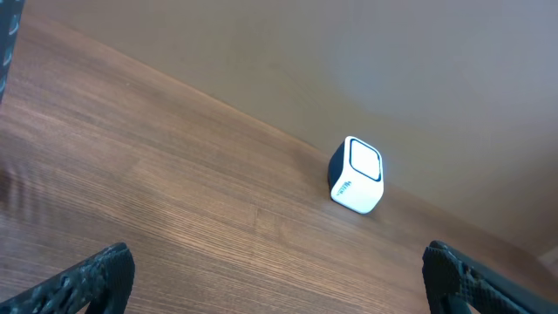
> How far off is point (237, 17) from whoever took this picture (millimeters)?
around 517 millimeters
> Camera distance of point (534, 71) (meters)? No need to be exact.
around 0.57 meters
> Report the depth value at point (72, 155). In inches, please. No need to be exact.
around 12 inches
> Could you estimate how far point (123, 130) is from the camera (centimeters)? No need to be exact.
around 37 centimeters
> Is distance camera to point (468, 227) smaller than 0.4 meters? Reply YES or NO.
NO
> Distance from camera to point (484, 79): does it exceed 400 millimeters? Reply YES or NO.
YES
